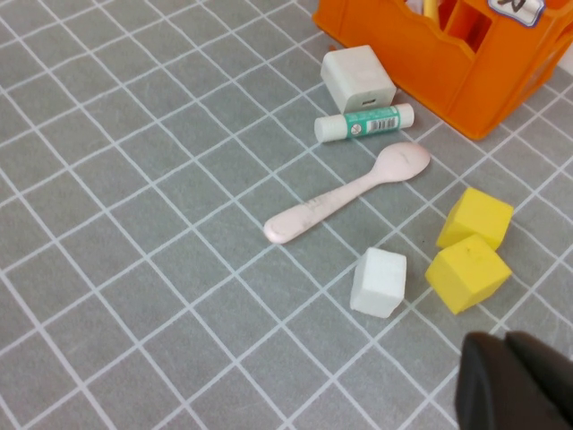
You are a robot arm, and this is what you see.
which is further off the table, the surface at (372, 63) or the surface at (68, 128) It's the surface at (372, 63).
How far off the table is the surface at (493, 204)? It's 37 mm up.
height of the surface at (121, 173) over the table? Its height is 0 mm.
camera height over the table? It's 348 mm up.
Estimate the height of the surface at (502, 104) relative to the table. It's 46 mm up.
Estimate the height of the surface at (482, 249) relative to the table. Its height is 38 mm.
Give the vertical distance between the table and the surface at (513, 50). Its height is 93 mm.
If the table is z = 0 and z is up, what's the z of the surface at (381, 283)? Its height is 38 mm.
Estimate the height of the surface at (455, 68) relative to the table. Its height is 51 mm.
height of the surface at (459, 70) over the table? It's 52 mm up.
